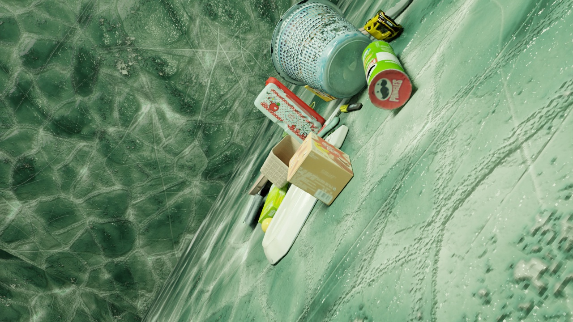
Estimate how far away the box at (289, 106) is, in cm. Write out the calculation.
Edge pixels: (262, 89), (316, 133)
True size ≈ 19.7 cm
Size in pixels = √((316 − 262)² + (133 − 89)²) = 70 px
Focal length ≈ 410 px
Depth = focal length × true size ÷ size in pixels = 410 × 19.7 ÷ 70 = 115.4 cm
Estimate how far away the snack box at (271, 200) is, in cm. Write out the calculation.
Edge pixels: (287, 182), (258, 222)
True size ≈ 13.8 cm
Size in pixels = √((287 − 258)² + (222 − 182)²) = 49 px
Depth = focal length × true size ÷ size in pixels = 410 × 13.8 ÷ 49 = 115.5 cm
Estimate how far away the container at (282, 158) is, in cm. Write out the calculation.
Edge pixels: (294, 138), (270, 181)
True size ≈ 13.2 cm
Size in pixels = √((294 − 270)² + (181 − 138)²) = 49 px
Depth = focal length × true size ÷ size in pixels = 410 × 13.2 ÷ 49 = 110.4 cm
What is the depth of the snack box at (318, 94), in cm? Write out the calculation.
Edge pixels: (304, 86), (333, 99)
True size ≈ 9.8 cm
Size in pixels = √((333 − 304)² + (99 − 86)²) = 32 px
Depth = focal length × true size ÷ size in pixels = 410 × 9.8 ÷ 32 = 125.6 cm
